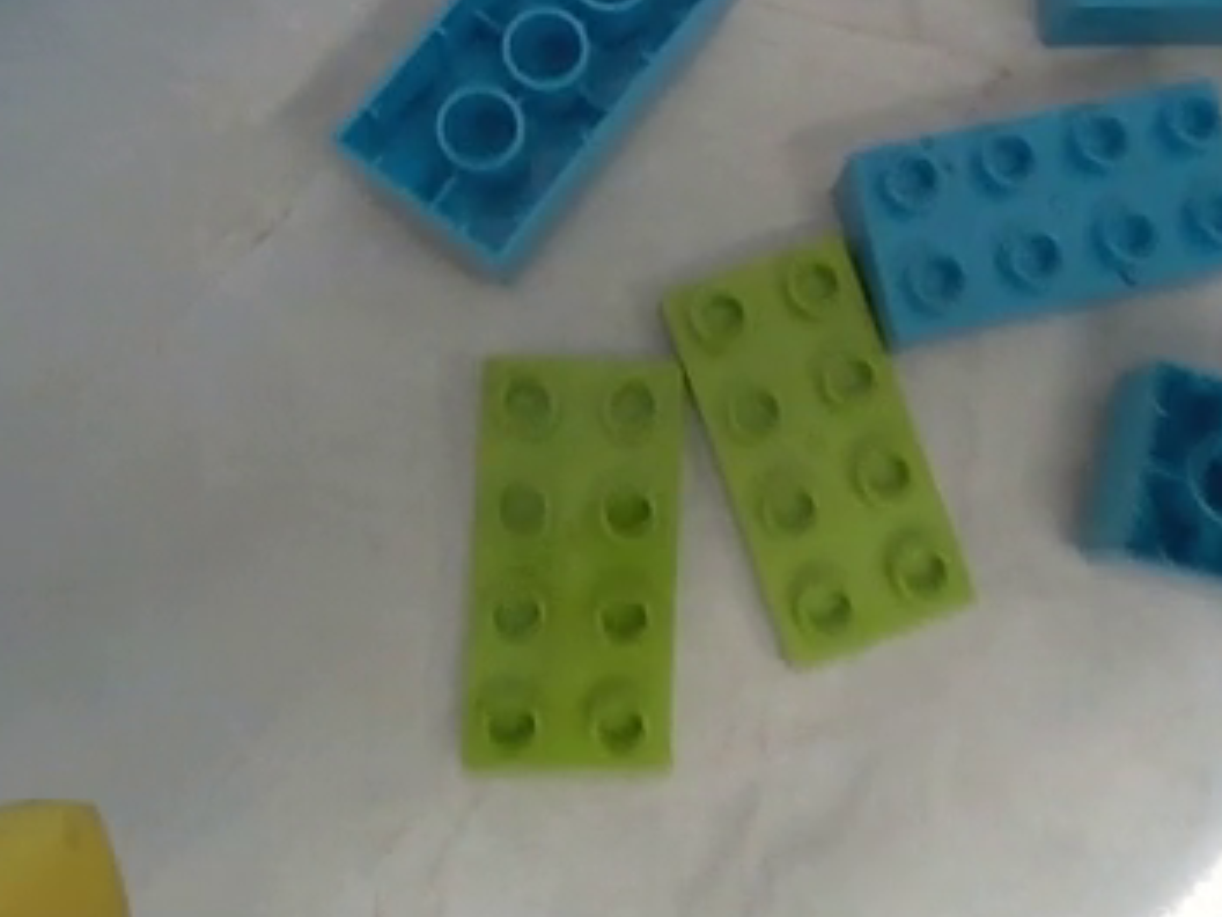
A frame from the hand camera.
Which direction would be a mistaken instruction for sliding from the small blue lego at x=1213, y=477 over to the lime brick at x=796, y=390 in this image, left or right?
right
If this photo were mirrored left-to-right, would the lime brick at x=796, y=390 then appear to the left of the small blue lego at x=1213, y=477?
no
